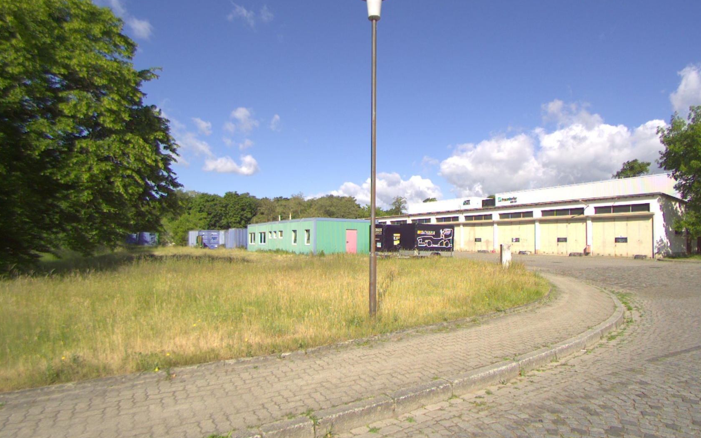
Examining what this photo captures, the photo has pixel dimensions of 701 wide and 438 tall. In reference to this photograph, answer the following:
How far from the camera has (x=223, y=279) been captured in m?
11.5

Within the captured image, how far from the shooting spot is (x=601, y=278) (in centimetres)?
1599

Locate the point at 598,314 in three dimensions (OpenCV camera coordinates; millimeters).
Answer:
(4804, 1776, 7820)

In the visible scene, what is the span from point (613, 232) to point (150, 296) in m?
42.8

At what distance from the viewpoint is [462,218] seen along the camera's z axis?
56.1m

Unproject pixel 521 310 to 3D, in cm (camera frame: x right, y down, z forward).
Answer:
(346, 177, 818)

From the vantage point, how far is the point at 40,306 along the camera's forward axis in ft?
21.8

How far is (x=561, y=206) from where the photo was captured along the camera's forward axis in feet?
145

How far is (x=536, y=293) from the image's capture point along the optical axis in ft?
32.4

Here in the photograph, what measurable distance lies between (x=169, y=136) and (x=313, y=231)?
52.1ft

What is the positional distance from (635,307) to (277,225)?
30.6 meters

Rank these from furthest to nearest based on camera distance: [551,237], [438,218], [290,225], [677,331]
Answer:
[438,218] → [551,237] → [290,225] → [677,331]

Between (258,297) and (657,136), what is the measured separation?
142 ft

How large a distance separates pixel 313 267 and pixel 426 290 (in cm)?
609

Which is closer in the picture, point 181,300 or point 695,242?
point 181,300

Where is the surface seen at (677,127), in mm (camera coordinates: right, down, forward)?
(28507, -7612, 35422)

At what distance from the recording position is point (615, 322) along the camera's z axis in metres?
7.82

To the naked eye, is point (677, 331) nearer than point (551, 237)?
Yes

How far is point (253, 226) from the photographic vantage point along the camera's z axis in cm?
4234

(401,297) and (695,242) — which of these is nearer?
(401,297)

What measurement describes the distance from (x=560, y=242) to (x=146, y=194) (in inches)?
1617

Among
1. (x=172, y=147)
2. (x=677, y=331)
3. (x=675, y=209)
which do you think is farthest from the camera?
(x=675, y=209)

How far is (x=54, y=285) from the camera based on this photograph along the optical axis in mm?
8437
